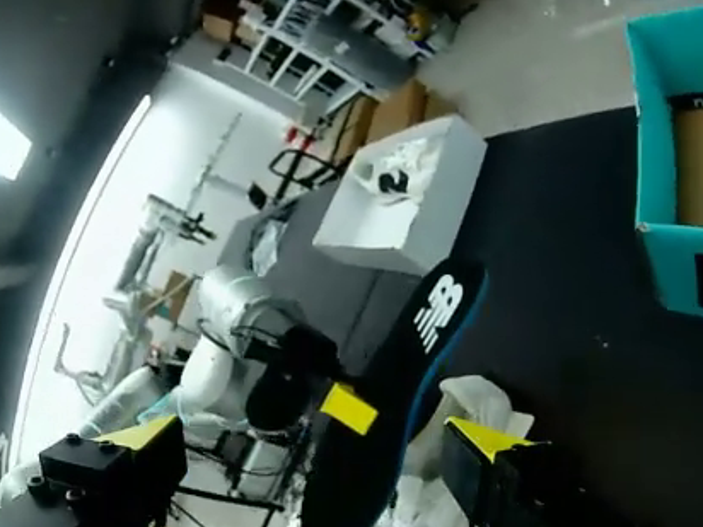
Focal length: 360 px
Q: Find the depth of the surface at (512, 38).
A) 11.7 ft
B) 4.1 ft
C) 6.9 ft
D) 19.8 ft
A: C
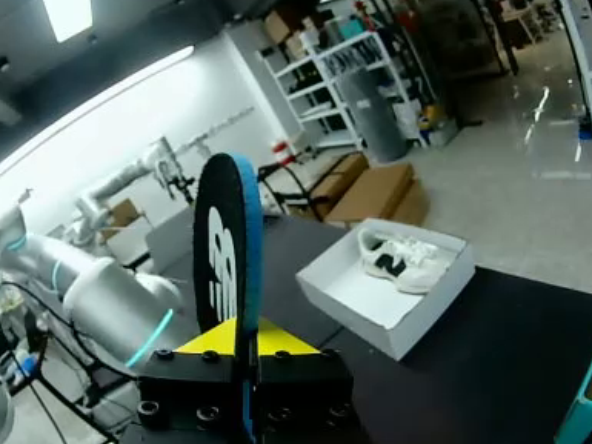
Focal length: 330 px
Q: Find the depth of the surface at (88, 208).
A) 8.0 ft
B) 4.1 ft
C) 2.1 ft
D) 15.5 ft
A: B
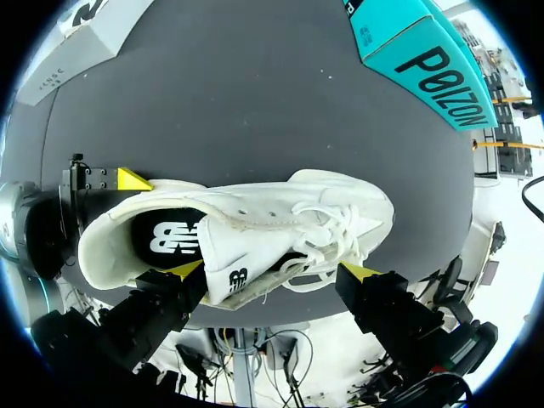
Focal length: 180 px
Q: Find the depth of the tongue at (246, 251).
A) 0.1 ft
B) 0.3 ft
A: B
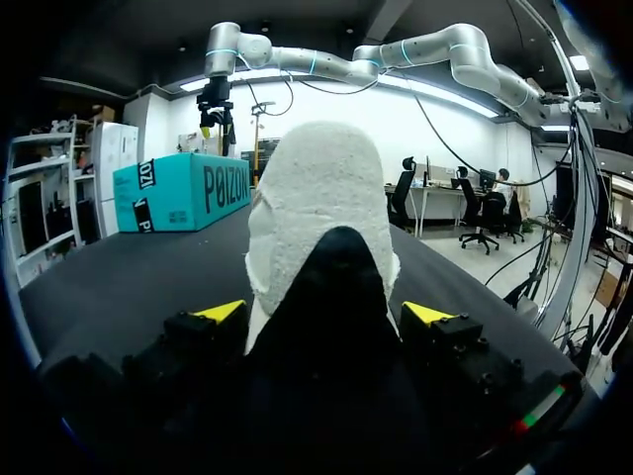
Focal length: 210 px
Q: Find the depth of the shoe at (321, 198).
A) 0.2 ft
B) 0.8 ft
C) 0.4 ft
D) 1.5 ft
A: A
